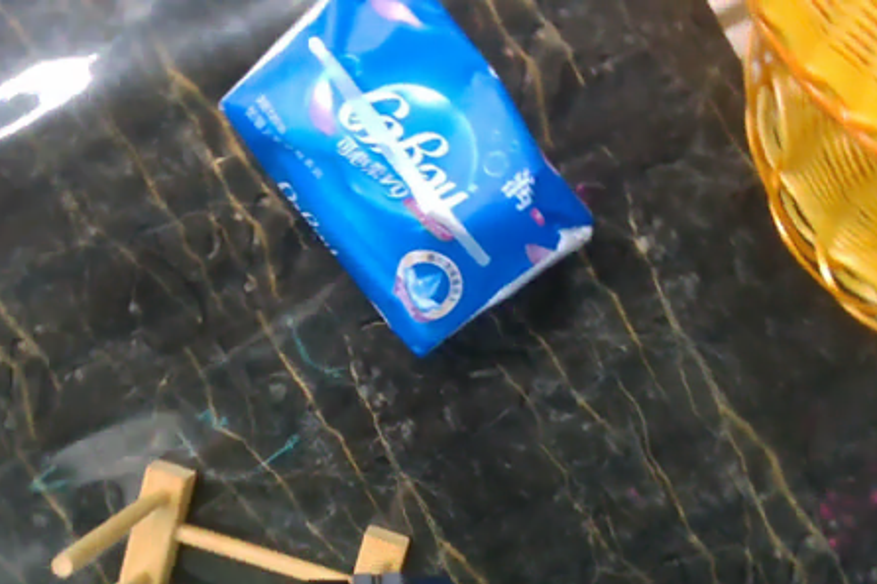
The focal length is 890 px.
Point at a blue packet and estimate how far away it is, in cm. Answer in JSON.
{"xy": [372, 115], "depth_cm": 36.3}
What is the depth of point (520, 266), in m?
0.370
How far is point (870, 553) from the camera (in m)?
0.408
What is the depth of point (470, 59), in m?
0.362
